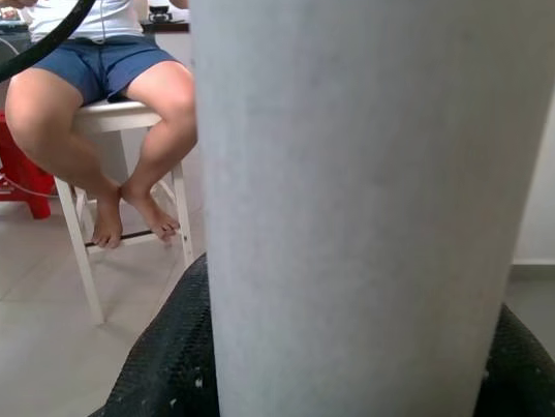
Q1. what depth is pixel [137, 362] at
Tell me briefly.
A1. Its depth is about 0.062 m.

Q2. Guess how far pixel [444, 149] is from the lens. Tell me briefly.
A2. The depth is 0.047 m.

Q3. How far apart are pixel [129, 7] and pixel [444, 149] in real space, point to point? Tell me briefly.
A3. Close to 1.201 m.

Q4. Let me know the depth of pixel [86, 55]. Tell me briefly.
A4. Roughly 1.025 m from the viewpoint.

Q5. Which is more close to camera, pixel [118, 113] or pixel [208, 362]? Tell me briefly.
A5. Looks like pixel [208, 362].

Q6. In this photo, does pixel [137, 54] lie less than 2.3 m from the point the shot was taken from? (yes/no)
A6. yes

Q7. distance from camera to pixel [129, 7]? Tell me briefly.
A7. The camera is 1.061 m from pixel [129, 7].

